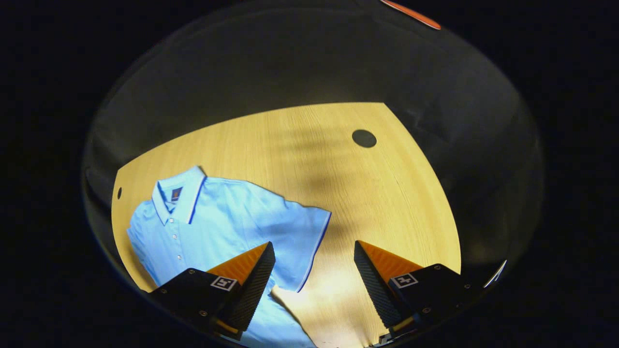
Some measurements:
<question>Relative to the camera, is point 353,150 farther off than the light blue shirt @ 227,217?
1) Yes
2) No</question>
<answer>1</answer>
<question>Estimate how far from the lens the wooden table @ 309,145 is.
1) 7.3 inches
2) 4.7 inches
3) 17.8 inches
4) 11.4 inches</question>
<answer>4</answer>
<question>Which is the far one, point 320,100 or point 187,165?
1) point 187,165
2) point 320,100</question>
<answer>2</answer>
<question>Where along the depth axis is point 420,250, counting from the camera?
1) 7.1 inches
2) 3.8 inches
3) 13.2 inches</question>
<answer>1</answer>
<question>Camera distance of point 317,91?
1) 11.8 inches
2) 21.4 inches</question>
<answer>1</answer>
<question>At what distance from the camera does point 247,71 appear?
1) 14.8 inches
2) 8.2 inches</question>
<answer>2</answer>
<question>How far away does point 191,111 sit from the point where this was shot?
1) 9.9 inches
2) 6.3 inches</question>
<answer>1</answer>
